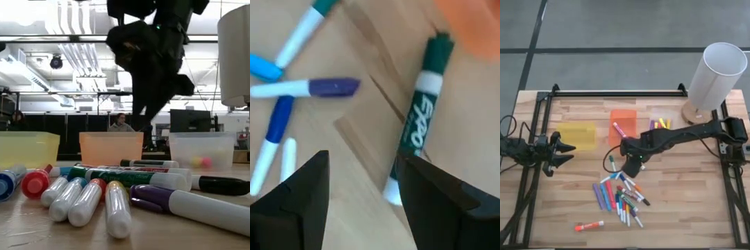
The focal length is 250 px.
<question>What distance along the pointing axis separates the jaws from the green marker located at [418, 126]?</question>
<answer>6.5cm.</answer>
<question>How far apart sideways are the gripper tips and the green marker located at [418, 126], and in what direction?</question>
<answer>4.1cm to the right.</answer>
